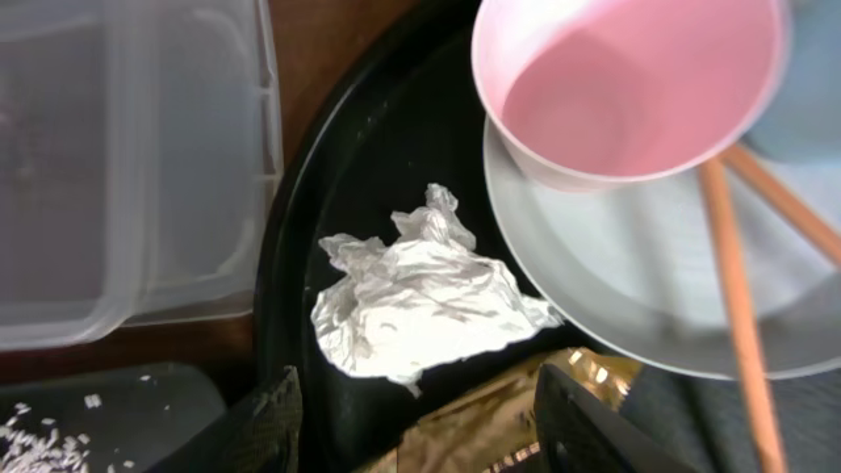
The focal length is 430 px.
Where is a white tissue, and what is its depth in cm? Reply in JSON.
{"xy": [425, 308], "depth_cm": 15.8}
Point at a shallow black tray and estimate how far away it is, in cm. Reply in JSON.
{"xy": [396, 132], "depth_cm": 21.5}
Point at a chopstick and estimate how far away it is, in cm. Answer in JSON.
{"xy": [714, 183], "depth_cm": 15.5}
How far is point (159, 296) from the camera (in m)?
0.23
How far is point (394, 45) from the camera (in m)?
0.20
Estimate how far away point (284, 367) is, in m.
0.21
